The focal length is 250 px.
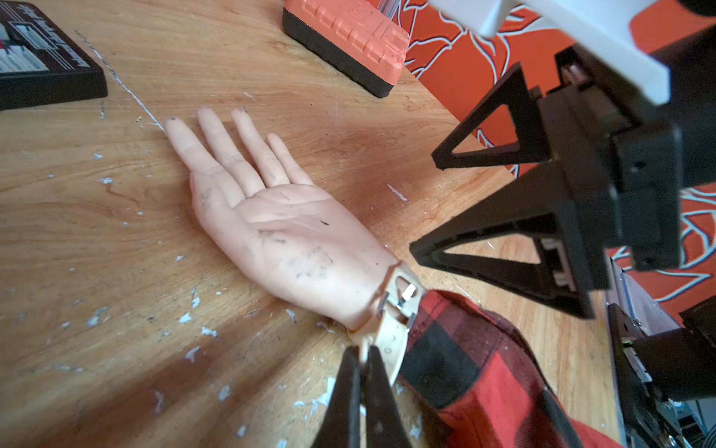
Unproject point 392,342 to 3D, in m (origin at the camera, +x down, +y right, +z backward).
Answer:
(0.058, 0.015, -0.123)

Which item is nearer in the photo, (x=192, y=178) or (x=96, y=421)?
(x=96, y=421)

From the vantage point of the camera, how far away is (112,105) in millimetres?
172

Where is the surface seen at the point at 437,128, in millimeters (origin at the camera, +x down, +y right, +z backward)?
(-153, 140, -469)

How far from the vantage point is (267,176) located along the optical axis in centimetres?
17.7

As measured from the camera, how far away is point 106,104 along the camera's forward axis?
0.559ft

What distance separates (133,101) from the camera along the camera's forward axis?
182 mm

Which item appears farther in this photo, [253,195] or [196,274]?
[253,195]

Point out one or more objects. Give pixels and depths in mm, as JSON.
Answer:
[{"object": "watch", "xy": [389, 341], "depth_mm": 123}]

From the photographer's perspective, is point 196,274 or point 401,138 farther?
point 401,138

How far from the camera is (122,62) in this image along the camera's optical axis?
0.649ft

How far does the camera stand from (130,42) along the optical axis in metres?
0.216

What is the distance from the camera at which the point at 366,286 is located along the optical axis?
0.455 feet

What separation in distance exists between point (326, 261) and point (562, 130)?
122 mm

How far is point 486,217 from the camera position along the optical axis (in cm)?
10.7

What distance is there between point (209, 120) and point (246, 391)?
0.165m

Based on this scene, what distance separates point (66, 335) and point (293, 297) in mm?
90

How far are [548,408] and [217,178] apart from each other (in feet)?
0.727
